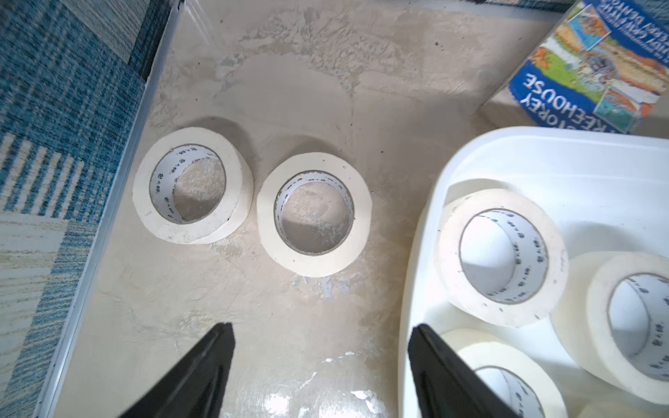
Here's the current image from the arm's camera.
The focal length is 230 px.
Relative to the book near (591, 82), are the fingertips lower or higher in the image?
lower
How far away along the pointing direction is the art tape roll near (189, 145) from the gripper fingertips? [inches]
7.3
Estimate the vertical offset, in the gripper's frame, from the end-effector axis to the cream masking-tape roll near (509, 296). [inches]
down: 3.3
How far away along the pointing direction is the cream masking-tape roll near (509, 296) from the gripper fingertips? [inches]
3.7
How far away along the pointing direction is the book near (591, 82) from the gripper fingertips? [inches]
8.5
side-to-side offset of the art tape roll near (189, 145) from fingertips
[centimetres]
left: 14.7
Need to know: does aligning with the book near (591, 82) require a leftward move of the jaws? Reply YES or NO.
NO
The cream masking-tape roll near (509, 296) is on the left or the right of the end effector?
right
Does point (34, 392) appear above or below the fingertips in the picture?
below
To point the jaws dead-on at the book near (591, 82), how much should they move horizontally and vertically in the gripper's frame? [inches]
right: 11.1 and up: 3.3
